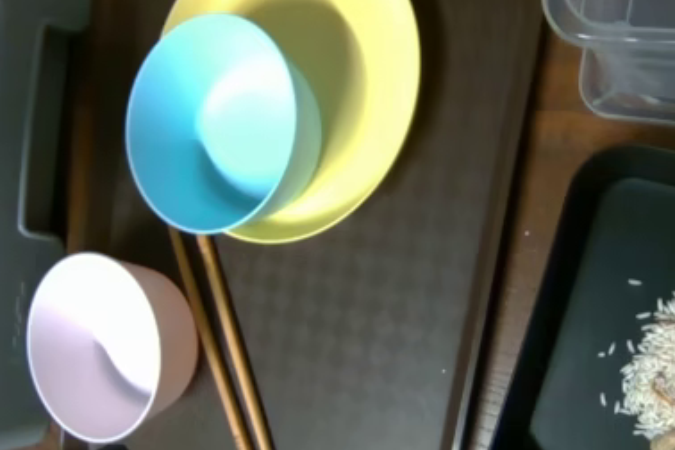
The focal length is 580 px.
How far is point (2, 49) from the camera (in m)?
0.375
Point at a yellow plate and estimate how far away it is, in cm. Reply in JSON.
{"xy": [333, 11], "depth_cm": 33.5}
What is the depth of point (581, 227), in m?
0.287
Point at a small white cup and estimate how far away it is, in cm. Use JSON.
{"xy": [113, 345], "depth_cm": 41.2}
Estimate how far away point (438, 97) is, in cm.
31.7
